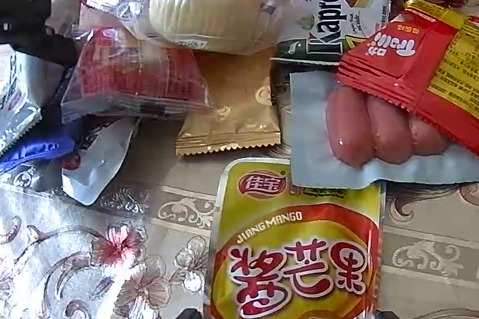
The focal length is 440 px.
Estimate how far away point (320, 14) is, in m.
0.218
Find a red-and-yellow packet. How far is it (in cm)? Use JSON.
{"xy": [435, 57], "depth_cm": 18.0}
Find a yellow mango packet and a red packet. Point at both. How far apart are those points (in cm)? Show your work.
Yellow mango packet: at (291, 273), depth ≈ 17.3 cm
Red packet: at (136, 78), depth ≈ 18.7 cm
Offset across the image ≈ 11.3 cm
Depth offset = 18.7 - 17.3 = 1.4 cm
Distance = sqrt(offset across the image^2 + depth offset^2) = sqrt(11.3^2 + 1.4^2) = 11.4 cm
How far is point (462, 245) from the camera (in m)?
0.171
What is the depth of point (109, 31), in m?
0.199
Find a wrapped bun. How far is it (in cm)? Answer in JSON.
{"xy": [201, 10], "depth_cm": 18.9}
